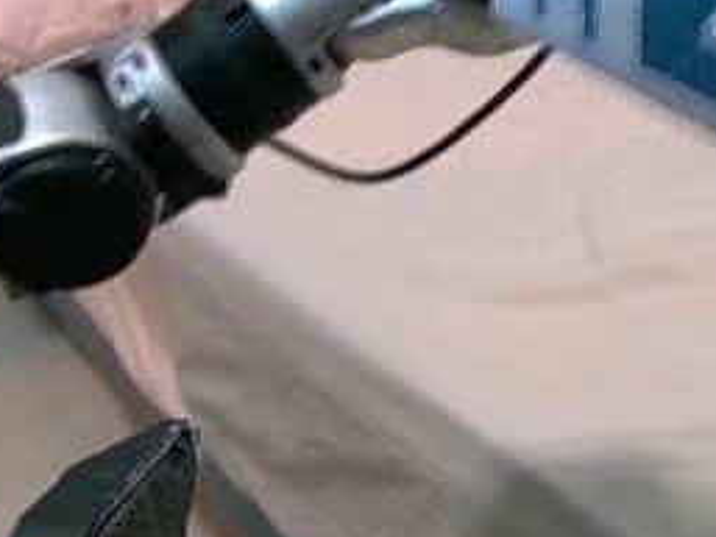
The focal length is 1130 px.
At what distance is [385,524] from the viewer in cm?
77.9

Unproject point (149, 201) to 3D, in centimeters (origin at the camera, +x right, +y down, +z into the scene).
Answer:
(-7.3, -2.3, 40.3)

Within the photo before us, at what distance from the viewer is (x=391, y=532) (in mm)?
778

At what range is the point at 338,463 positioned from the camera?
32.90 inches

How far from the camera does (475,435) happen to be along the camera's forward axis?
68.1 cm

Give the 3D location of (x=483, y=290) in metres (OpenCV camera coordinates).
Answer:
(0.093, 0.017, 0.826)

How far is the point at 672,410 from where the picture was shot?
65.2 cm

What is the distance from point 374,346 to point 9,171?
1.456 feet

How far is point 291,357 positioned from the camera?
34.11 inches

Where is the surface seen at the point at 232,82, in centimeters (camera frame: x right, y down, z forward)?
(-4.3, -6.4, 39.5)

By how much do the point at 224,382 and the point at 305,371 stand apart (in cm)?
14.1

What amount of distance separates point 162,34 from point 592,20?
22.8 centimetres

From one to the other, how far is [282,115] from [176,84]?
0.127 feet

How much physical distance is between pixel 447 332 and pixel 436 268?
84 millimetres

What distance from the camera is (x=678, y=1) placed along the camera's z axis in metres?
0.18

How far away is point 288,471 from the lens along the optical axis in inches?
35.51

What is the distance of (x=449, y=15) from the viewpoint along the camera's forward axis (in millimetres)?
363

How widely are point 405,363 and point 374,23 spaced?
0.42 metres
